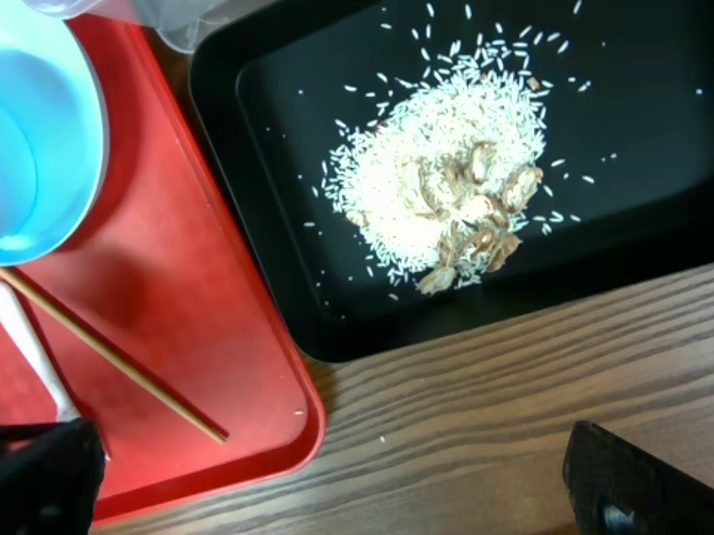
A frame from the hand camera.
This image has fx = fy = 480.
the black tray at 665,89 lateral side: Right
EE vertical move in image to aim at the black tray at 665,89: Up
the red tray at 191,342 side-to-side offset: Left 9.9 cm
gripper advance to level with the black tray at 665,89: 18.7 cm
the red tray at 191,342 camera depth: 33.3 cm
